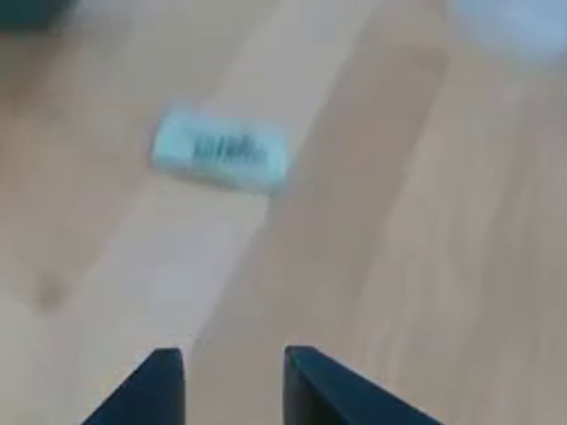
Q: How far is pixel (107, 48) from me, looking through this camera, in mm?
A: I'd say 330 mm.
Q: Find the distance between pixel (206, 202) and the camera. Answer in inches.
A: It's roughly 11.7 in from the lens.
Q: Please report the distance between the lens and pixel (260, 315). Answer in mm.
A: Roughly 275 mm.
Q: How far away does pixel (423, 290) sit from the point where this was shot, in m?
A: Roughly 0.314 m.
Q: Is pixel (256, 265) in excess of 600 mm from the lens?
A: nope
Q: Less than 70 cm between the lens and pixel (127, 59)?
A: yep
